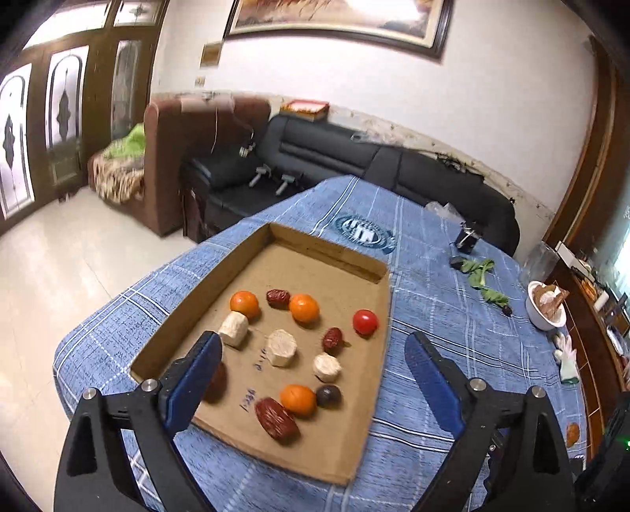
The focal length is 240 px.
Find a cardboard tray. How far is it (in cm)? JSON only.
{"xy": [327, 252], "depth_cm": 37.8}
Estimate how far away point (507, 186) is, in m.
1.176
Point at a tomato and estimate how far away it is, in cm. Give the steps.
Location: (365, 322)
Edges: (356, 333), (373, 312)
Size in pixels = sqrt((373 - 356)^2 + (333 - 312)^2) = 27 px
Actual size ≈ 3.2 cm
Distance = focal length * actual size / size in pixels = 240 * 3.2 / 27 = 28.4 cm
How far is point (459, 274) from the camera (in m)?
0.470
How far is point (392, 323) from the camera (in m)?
0.322
